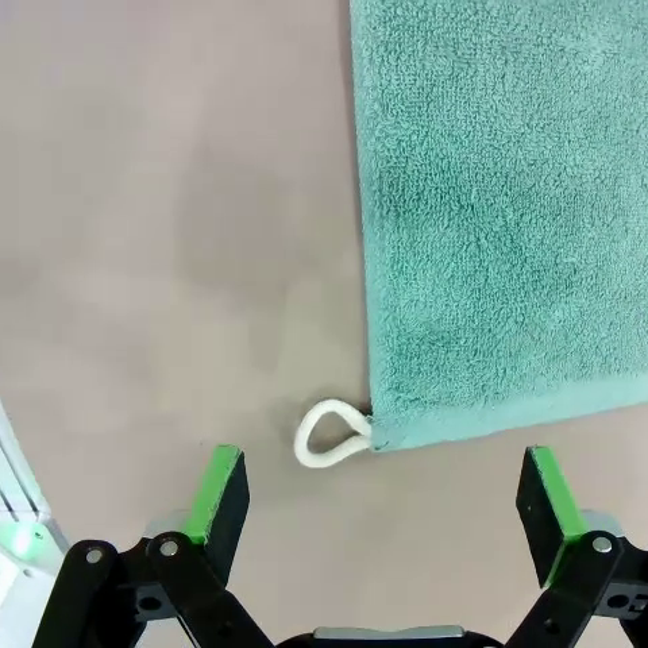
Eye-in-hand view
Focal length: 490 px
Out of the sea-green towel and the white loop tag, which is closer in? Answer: the sea-green towel
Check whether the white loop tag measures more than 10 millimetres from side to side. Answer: yes
